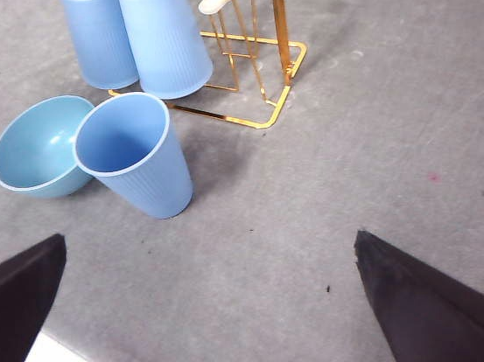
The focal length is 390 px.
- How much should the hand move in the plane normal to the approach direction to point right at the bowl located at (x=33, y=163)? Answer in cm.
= 19.8 to the left; 10.1 down
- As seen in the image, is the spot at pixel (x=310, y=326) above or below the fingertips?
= below
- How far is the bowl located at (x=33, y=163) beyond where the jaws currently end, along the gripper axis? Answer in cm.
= 30.5
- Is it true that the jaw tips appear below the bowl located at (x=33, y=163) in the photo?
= yes
